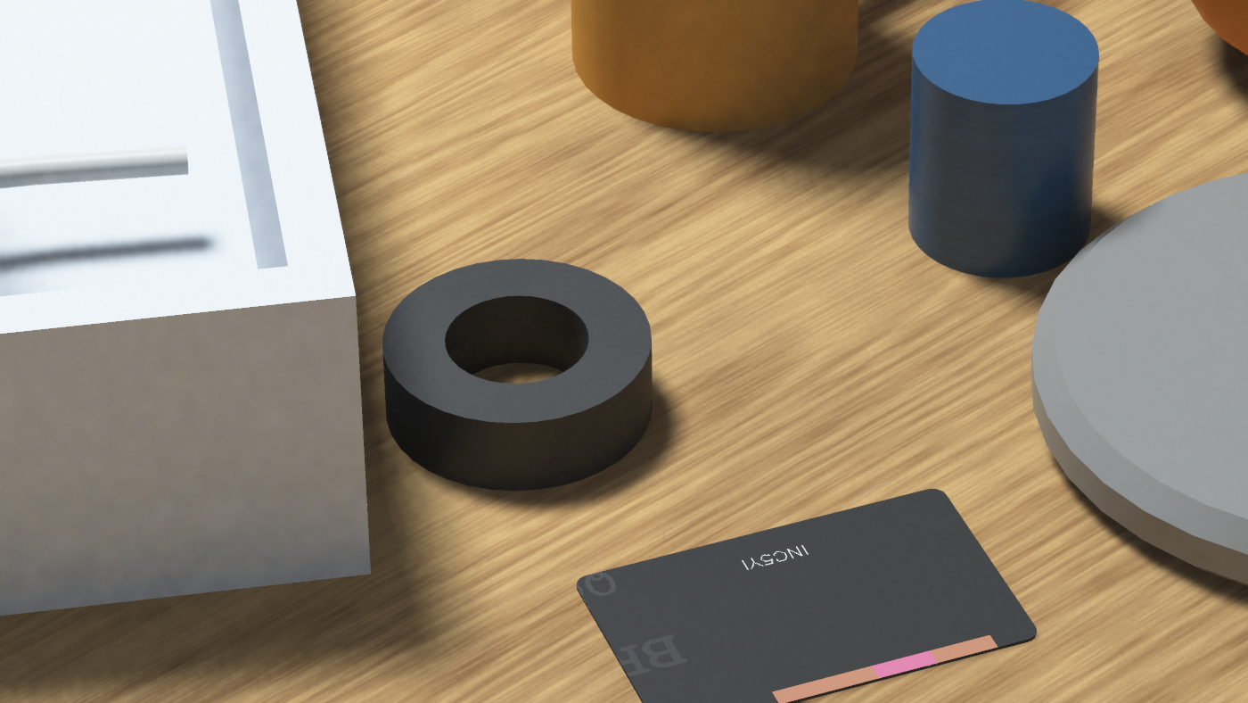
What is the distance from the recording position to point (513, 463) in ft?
3.840

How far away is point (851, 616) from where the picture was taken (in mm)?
1139

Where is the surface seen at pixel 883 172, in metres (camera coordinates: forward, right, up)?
(1.268, 0.062, 0.042)

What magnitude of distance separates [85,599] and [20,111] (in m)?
0.183

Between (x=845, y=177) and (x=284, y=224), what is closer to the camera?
(x=284, y=224)

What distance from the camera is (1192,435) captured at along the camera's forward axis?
115.9cm

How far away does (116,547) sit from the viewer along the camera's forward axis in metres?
1.138

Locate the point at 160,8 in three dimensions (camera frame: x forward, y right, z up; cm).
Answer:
(132.2, -11.4, 8.5)

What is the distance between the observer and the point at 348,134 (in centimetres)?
128.3

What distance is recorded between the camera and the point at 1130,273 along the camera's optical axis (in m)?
1.205

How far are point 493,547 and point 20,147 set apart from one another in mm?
187

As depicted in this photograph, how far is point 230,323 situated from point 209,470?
0.127ft

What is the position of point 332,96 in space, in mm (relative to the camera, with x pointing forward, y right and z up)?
(1296, -71, 62)

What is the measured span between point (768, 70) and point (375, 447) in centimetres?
15.2

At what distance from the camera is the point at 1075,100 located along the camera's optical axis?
121.2cm

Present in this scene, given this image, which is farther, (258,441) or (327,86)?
(327,86)

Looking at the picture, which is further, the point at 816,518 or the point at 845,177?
the point at 845,177

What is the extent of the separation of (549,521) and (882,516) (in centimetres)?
7.2

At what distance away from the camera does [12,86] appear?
129.6 centimetres

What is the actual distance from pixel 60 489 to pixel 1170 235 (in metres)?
0.265

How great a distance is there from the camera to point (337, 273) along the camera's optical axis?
1114mm
